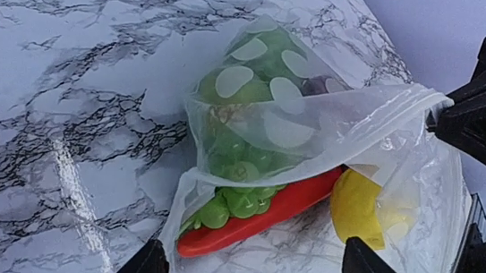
(1) Does the bag seen at (368, 130) appear somewhere other than right of the photo's centre?
Solution: No
(2) Moving sideways at a steady speed, the yellow fruit seen at (354, 194) would exit the picture slowest by heading which way, right or left?
Solution: Left
